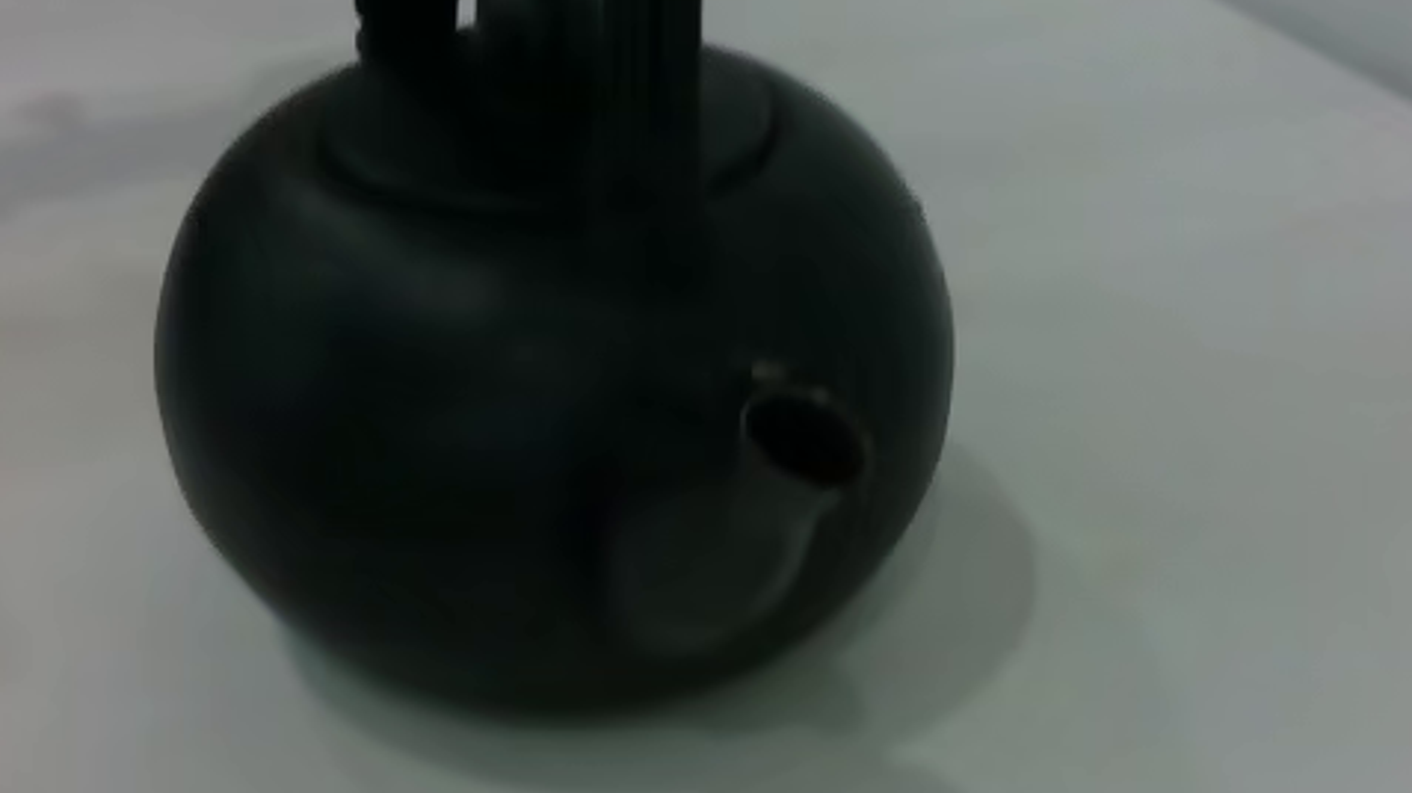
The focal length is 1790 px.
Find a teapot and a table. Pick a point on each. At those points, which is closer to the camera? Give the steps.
Teapot: at (552, 397), depth ~ 24.5 cm
Table: at (1295, 486), depth ~ 35.2 cm
Compare the depths: 24.5 < 35.2
Answer: teapot
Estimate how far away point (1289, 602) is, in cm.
32.3
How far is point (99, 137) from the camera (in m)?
0.482
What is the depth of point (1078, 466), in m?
0.358
